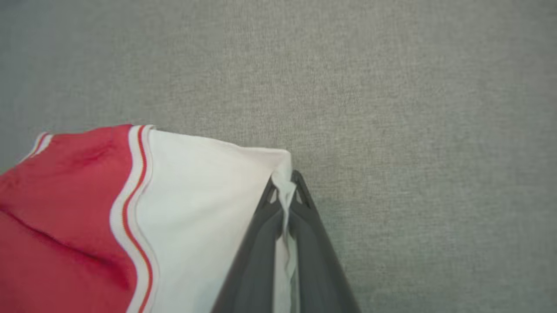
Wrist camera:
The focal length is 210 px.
Operator: Estimate the true distance between the spot at pixel x=110, y=261 and the spot at pixel x=89, y=131. Measure in cm. No need to be exact.
Robot: 9 cm.
Operator: What's the depth to the spot at pixel x=147, y=56 in cm? No need to be exact.
Robot: 17 cm.
Operator: What's the depth to the spot at pixel x=137, y=242 in cm? No need to be exact.
Robot: 13 cm.
Operator: Where along the depth axis is the spot at pixel x=380, y=254, counting from the camera in cm? No need to be exact.
Robot: 12 cm.
